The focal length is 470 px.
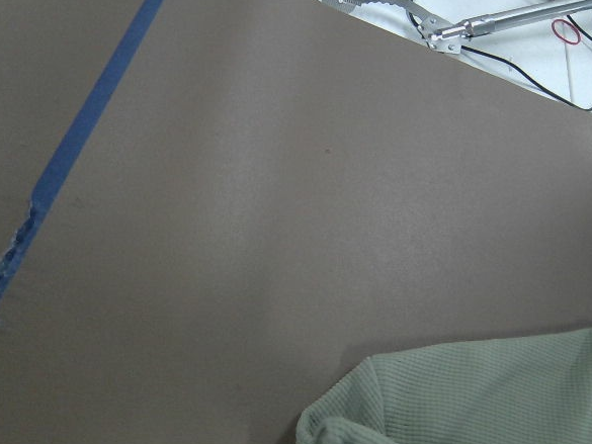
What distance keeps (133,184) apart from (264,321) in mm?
89

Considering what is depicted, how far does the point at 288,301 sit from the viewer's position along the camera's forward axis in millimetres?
220

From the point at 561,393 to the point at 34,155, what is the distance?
11.05 inches

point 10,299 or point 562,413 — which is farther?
point 562,413

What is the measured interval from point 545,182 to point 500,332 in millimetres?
116

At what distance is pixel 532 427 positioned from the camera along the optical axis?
225 mm

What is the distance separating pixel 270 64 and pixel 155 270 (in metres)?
0.14

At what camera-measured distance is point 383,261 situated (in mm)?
244

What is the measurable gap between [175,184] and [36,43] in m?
0.10

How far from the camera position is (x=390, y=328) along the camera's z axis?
0.23 meters

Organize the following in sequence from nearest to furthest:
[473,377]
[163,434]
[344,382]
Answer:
1. [163,434]
2. [344,382]
3. [473,377]

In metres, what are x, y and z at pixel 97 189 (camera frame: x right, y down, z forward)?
(-0.091, -0.015, 0.217)

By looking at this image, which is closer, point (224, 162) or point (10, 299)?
point (10, 299)

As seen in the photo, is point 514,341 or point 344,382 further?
point 514,341

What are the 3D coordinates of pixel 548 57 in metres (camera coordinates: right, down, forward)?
(0.301, -0.197, 0.561)

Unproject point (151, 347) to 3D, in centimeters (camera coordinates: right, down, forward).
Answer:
(-6.0, 5.2, 19.4)

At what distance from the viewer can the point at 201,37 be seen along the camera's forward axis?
0.899 ft

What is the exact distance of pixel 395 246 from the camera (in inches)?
9.87

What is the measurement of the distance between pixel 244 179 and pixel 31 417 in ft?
0.45

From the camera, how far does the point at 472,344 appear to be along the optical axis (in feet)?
0.77

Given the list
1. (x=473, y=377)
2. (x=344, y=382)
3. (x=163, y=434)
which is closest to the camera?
(x=163, y=434)

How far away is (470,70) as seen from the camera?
333 mm

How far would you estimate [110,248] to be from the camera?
20.7 centimetres
